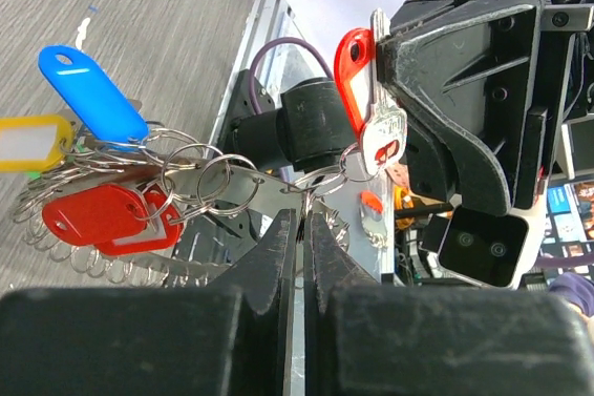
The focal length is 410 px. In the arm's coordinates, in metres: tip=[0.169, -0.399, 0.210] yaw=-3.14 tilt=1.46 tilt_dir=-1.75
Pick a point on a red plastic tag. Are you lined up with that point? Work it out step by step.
Red plastic tag: pixel (354, 75)
Spot straight below the gripper: (7, 276)
Gap right in the image ≈ -0.029 m (measured parallel to the ground, though from here the point appears right of the landing spot)
Gap up in the image ≈ 0.029 m
Image right, in the arm's axes = (cos(yaw), sin(yaw)) = (cos(-3.14), sin(-3.14)) = (-1.000, -0.002)
Image up, in the arm's axes = (-sin(yaw), cos(yaw)) = (0.002, -1.000)
Move = gap right * image right + gap up * image up = -0.029 * (-1.000, -0.002) + 0.029 * (0.002, -1.000) = (0.029, -0.029) m
Goal = tip + move = (0.169, -0.399) + (0.029, -0.029) = (0.198, -0.428) m
Distance to move = sqrt(0.029^2 + (-0.029)^2) = 0.041 m
Lined up (within 0.02 m)? 0.041 >= 0.02, so no
